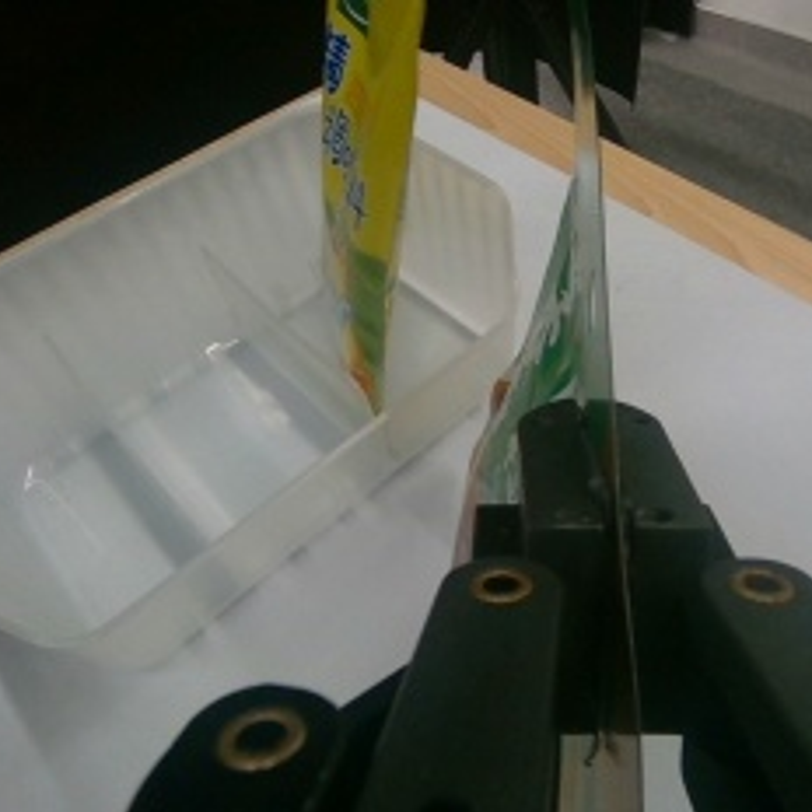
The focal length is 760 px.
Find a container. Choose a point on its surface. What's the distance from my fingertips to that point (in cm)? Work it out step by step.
Where the fingertips would meet: at (576, 477), depth ≈ 11.2 cm
Container: at (117, 435), depth ≈ 35.9 cm
Ahead = object depth - fingertip depth = 35.9 - 11.2 = 24.7 cm
Right of the fingertips ≈ -19.8 cm
Down from the fingertips ≈ -0.2 cm
Total distance = sqrt(ahead^2 + right^2 + down^2) = sqrt(24.7^2 + (-19.8)^2 + (-0.2)^2) = 31.7 cm
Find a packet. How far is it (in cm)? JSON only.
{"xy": [355, 253], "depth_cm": 26.4}
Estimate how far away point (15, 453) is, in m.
0.34
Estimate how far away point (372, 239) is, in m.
0.25
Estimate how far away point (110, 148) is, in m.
1.23
